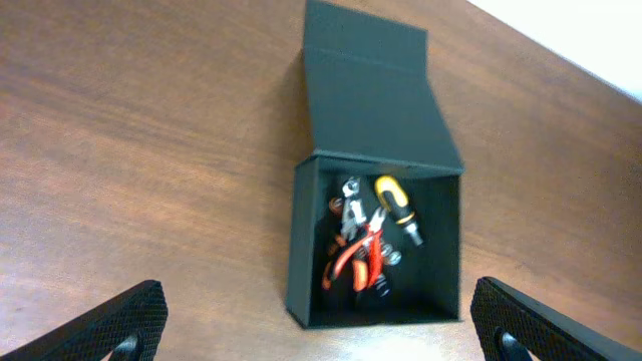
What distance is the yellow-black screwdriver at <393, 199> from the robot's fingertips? 13.9 inches.
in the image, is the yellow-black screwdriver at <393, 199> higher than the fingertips Yes.
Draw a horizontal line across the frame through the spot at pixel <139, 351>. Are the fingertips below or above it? Above.
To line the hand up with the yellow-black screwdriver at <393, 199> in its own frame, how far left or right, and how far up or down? Right: 3.7 inches, down: 5.5 inches.
